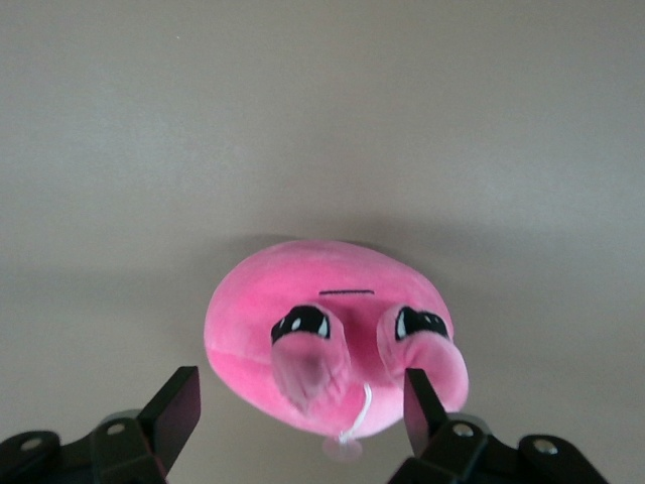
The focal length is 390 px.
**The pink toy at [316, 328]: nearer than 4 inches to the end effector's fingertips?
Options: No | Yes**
Yes

